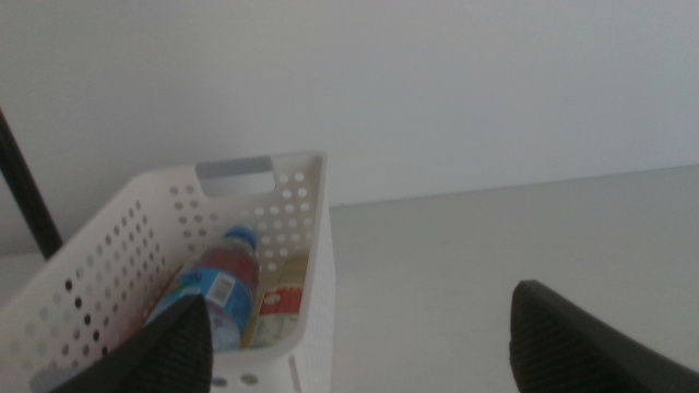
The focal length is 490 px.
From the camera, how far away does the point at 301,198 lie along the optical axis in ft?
1.584

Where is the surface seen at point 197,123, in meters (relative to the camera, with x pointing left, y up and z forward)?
(0.191, 0.090, 0.621)

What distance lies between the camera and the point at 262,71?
1.938ft

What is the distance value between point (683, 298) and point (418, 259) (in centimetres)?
24.7

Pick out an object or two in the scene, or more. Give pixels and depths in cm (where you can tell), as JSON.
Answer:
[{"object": "thin black cable", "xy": [26, 187]}, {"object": "dustbin", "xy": [317, 218], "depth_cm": 37.0}]

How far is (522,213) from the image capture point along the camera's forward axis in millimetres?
610

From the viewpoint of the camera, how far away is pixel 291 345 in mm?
247

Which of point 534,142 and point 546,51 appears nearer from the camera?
point 546,51

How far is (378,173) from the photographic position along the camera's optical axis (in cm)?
65.7

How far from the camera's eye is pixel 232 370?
24.6 cm

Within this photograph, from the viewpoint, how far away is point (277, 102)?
0.609 metres

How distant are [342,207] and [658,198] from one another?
1.286ft

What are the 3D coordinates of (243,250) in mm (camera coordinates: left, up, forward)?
(96, -50, 447)

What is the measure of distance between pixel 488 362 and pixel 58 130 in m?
0.568

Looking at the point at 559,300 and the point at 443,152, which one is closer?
the point at 559,300

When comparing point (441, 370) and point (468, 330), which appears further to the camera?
point (468, 330)

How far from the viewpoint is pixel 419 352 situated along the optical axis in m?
0.428

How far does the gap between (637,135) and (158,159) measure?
61.2 centimetres
